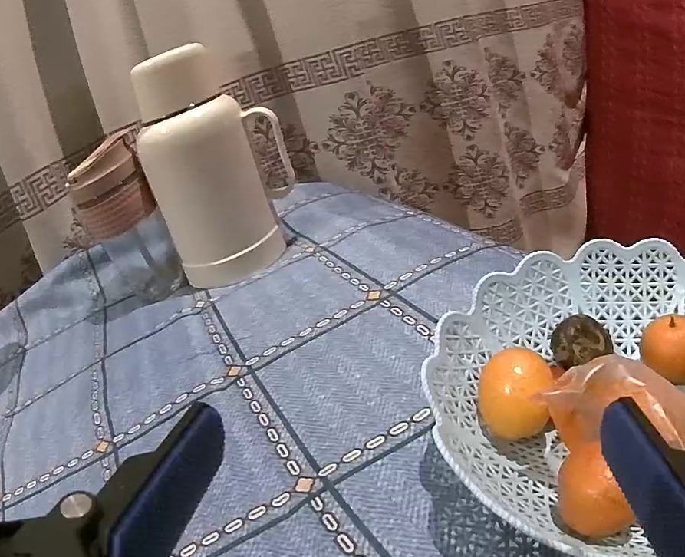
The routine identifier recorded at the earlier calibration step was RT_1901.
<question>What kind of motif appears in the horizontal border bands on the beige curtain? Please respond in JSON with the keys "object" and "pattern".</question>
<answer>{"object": "beige curtain border bands", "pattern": "angular Greek key motif"}</answer>
<question>How much distance lies between pixel column 182, row 483 and pixel column 479, row 400, point to point, in centimetres? Roughly is fine. Return JSON.</question>
<answer>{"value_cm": 15}</answer>
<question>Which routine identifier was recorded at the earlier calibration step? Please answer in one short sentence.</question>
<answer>The recorded routine identifier was RT_1901.</answer>
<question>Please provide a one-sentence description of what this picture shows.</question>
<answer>The picture shows a cream-coloured thermos jug and a pink-lidded container on a cloth-covered surface, with a pale basket of fruit to the right and curtains in the background.</answer>
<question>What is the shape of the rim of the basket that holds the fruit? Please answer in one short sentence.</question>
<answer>The rim of the basket is scalloped.</answer>
